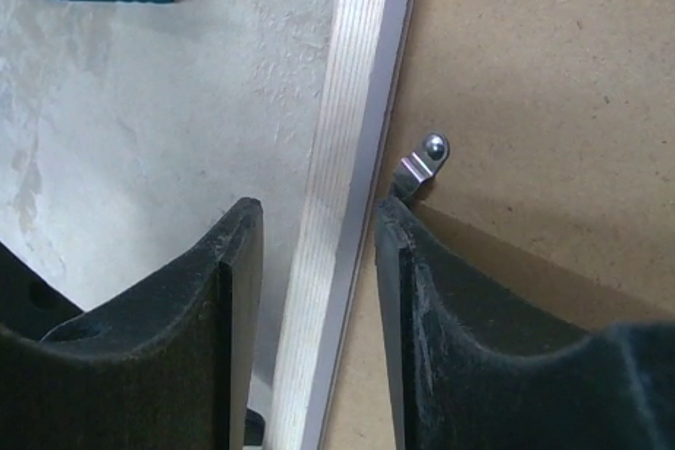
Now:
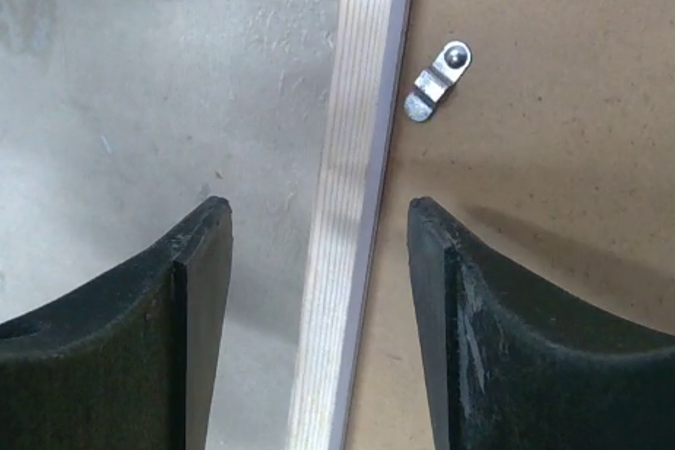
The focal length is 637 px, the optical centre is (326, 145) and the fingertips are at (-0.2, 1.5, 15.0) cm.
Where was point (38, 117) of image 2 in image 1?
[94, 131]
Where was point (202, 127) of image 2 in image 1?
[213, 164]
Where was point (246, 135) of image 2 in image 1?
[246, 179]
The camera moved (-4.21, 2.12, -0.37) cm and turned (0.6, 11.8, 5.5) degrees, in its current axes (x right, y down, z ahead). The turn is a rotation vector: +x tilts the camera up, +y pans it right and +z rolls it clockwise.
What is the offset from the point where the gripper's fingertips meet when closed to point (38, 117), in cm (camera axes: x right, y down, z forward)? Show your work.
Match in image 1: (94, 131)
Lens distortion: small
With the camera's turn undone = (94, 131) rotated by (-0.6, -11.8, -5.5) degrees = (-69, 168)
Shift in x = -69 - 38 = -107 px
Pixels from centre = -69 - 326 = -395 px
Depth = (focal length · move right - pixels from centre · move ahead) / shift = (637 · (-4.21) - (-395) · (-0.37)) / (-107) = (-2681.77 - 146.15) / (-107) = -2827.92 / (-107) = 26.4 cm
Right of the camera = (x - centre x) · depth / focal length = (38 - 326) · 26.4 / 637 = -11.9 cm
Down from the camera = (y - centre y) · depth / focal length = (117 - 145) · 26.4 / 637 = -1.2 cm
Offset = (right, down, depth) - fingertips = (-11.9, -1.2, 26.4) - (-0.2, 1.5, 15.0) = (-11.7, -2.7, 11.4) cm
Would closing now pinch that exact spot? no
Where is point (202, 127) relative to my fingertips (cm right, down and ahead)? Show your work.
Match in image 1: (213, 164)
Lens distortion: small
With the camera's turn undone = (213, 164) rotated by (-0.6, -11.8, -5.5) degrees = (73, 190)
Shift in x = 73 - 202 = -129 px
Pixels from centre = 73 - 326 = -253 px
Depth = (focal length · move right - pixels from centre · move ahead) / shift = (637 · (-4.21) - (-253) · (-0.37)) / (-129) = (-2681.77 - 93.61) / (-129) = -2775.38 / (-129) = 21.5 cm
Right of the camera = (x - centre x) · depth / focal length = (202 - 326) · 21.5 / 637 = -4.2 cm
Down from the camera = (y - centre y) · depth / focal length = (127 - 145) · 21.5 / 637 = -0.6 cm
Offset = (right, down, depth) - fingertips = (-4.2, -0.6, 21.5) - (-0.2, 1.5, 15.0) = (-4.0, -2.1, 6.5) cm
Would closing now pinch that exact spot? no
